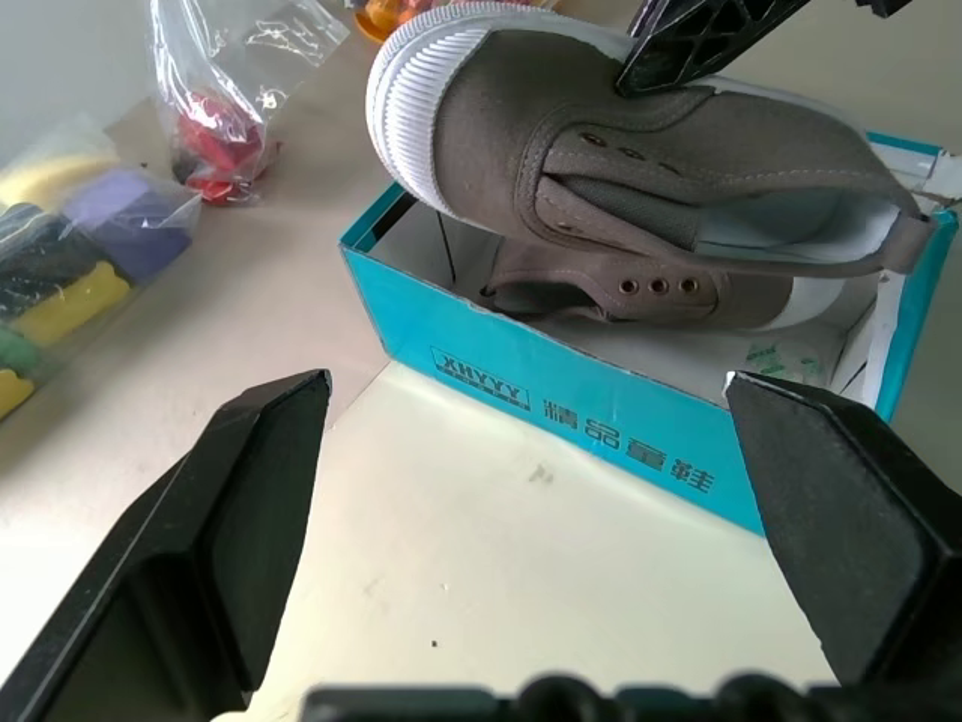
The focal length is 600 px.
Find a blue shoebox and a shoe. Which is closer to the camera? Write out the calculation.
Blue shoebox: at (633, 394), depth ~ 22.5 cm
Shoe: at (499, 119), depth ~ 17.2 cm
Depths: 17.2 < 22.5
Closer: shoe
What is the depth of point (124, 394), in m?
0.35
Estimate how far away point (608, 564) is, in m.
0.25
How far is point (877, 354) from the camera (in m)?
0.21
